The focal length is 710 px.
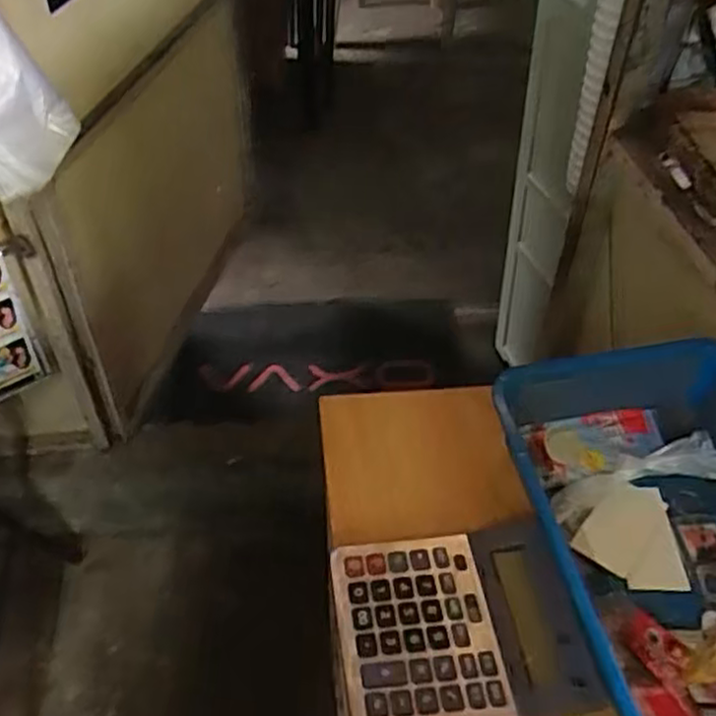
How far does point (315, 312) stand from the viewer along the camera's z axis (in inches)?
71.30

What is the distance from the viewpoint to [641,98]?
95.6 cm

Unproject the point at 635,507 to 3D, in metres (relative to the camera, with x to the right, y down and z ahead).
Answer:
(0.247, 0.131, 0.702)

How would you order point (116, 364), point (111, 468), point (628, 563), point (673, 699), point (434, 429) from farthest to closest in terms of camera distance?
point (116, 364) → point (111, 468) → point (434, 429) → point (628, 563) → point (673, 699)

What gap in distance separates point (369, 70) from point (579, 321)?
6.105 feet

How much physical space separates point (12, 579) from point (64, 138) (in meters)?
0.94

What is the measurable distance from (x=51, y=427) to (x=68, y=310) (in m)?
0.29

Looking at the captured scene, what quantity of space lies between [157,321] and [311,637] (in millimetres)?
767

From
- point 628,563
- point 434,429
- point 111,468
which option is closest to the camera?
point 628,563

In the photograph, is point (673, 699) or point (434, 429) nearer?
point (673, 699)

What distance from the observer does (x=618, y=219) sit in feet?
3.33

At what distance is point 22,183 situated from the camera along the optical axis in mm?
782

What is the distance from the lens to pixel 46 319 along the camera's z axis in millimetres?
1055

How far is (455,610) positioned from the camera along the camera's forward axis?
635 mm

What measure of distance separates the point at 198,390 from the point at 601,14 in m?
1.15

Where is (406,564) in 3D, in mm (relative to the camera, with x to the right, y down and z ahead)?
(38, 176, 653)

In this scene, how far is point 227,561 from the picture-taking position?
1370mm

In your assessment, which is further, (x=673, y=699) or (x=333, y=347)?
(x=333, y=347)

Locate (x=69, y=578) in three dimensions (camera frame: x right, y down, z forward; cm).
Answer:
(-55.4, 42.0, 136.3)

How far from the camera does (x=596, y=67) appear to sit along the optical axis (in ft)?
3.38

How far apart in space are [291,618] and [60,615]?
1.420 ft

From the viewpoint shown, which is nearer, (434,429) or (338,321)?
(434,429)

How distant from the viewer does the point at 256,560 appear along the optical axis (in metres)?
1.37
